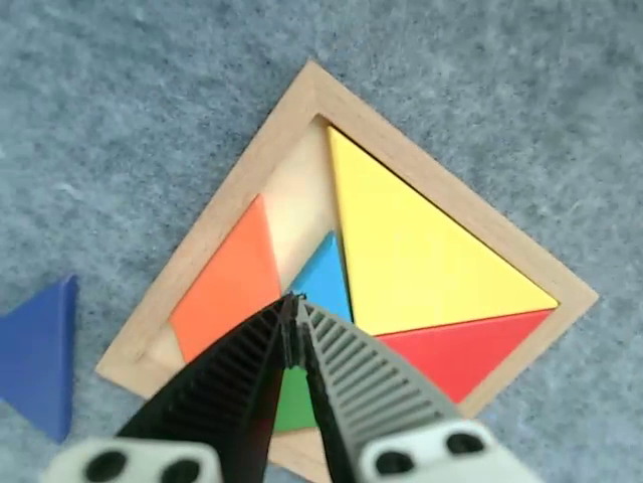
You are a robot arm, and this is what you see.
sensor-to-point <568, 141> distance: 140 millimetres
measured depth of the dark blue triangle at pixel <45, 352>: 144 millimetres
the small light blue triangle at pixel <327, 283> camera depth: 141 millimetres
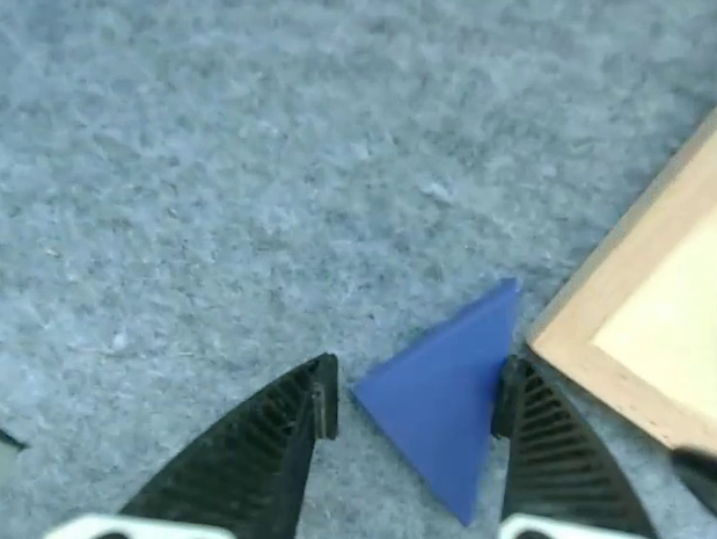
sensor-to-blue triangle at pixel <440, 400> distance: 123 millimetres
measured depth of the wooden tray at pixel <572, 341>: 114 millimetres
point <48, 113> camera depth: 127 millimetres
